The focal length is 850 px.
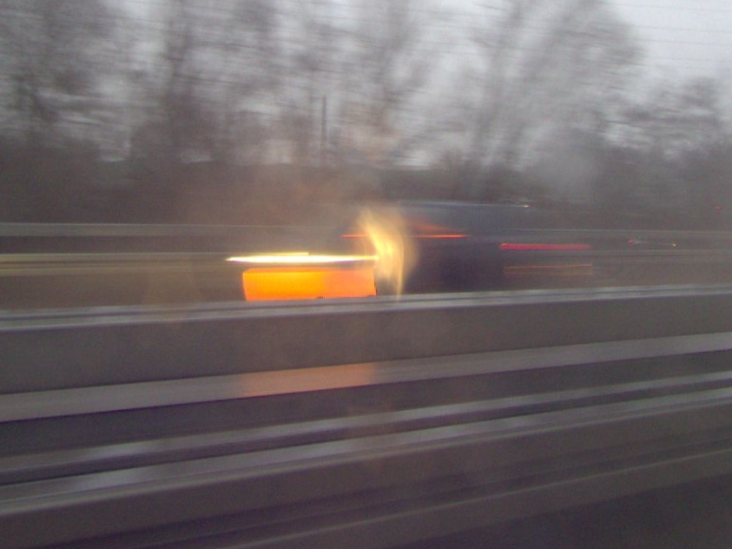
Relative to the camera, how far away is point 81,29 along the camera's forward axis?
17.1m

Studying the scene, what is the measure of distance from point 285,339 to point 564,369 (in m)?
2.10

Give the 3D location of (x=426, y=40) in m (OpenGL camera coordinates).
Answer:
(2.32, 8.77, -32.97)

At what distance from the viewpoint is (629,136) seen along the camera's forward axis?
25.5 meters

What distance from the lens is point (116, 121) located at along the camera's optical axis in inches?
756

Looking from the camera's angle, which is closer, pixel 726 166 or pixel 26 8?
pixel 26 8

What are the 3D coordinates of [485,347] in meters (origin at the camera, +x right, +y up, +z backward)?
(0.46, -0.27, -3.42)

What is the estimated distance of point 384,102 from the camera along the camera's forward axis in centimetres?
3073

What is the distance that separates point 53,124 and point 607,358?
48.8 ft

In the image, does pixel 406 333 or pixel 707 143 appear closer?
pixel 406 333

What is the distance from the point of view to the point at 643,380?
4.31 meters

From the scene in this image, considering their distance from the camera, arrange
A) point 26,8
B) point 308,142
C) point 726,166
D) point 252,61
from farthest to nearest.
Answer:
point 308,142
point 726,166
point 252,61
point 26,8

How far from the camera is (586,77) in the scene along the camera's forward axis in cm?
3551

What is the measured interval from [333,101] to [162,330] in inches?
1068

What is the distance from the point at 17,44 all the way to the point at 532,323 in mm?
17405

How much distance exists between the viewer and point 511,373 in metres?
4.24

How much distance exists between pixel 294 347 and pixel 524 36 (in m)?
36.0

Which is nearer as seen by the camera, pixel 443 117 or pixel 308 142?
pixel 443 117

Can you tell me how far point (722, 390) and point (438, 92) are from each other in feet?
85.2

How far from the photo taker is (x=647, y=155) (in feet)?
84.1

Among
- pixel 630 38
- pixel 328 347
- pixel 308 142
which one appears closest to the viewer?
pixel 328 347

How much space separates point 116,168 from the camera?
691 inches

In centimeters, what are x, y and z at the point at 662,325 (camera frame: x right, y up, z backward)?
(132, -21, -396)
